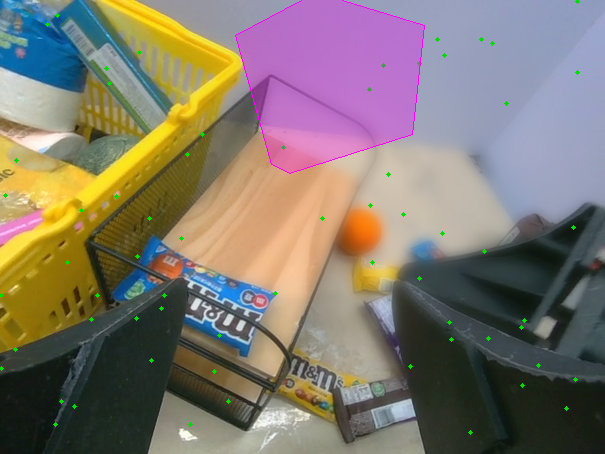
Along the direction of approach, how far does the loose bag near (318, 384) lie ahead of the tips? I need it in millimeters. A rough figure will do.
81 mm

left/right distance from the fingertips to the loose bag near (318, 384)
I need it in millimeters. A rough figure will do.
right: 21 mm

